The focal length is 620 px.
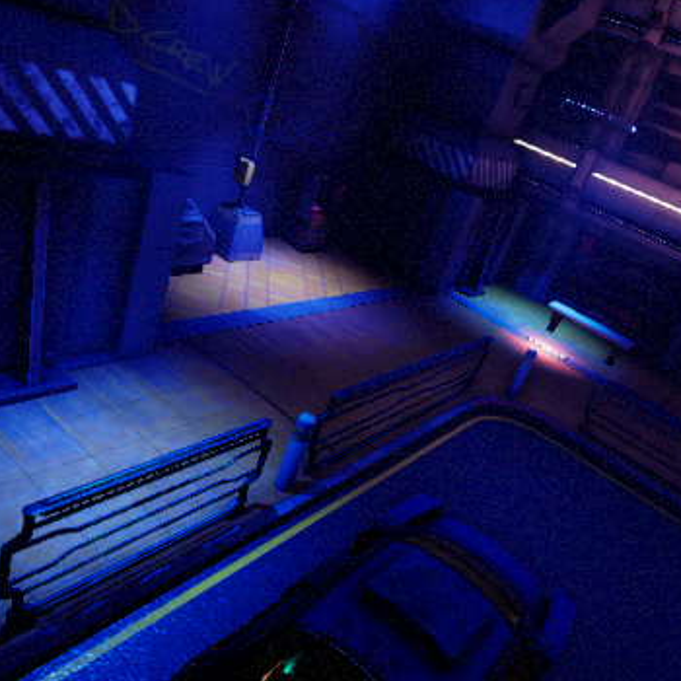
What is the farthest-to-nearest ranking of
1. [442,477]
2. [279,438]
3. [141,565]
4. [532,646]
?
1. [442,477]
2. [279,438]
3. [141,565]
4. [532,646]

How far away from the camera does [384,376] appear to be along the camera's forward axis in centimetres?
851

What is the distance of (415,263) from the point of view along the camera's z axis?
55.4 feet

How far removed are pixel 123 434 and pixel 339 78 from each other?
11046 mm

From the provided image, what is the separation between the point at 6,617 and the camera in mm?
5195

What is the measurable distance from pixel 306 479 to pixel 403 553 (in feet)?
10.0

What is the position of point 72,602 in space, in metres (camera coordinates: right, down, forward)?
(-2.32, 2.31, 5.62)

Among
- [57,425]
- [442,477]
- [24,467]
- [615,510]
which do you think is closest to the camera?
[24,467]

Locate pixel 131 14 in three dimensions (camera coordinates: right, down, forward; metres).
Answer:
(-3.46, -5.45, 10.91)

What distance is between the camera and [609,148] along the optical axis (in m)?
17.5

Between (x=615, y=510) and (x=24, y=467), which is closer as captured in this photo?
(x=24, y=467)

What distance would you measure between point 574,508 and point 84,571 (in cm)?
735

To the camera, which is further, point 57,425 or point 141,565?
point 57,425

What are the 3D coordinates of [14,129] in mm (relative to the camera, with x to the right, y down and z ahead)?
(-3533, -2300, 7197)

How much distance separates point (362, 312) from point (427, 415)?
391 centimetres

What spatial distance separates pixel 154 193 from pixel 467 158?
996 cm

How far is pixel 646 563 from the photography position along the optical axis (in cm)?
911

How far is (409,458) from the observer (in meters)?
9.64

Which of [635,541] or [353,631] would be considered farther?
[635,541]

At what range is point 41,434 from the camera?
737cm

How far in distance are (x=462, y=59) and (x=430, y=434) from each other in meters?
10.6

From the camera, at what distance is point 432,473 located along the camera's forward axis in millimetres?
9461

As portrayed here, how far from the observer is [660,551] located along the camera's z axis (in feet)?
31.2
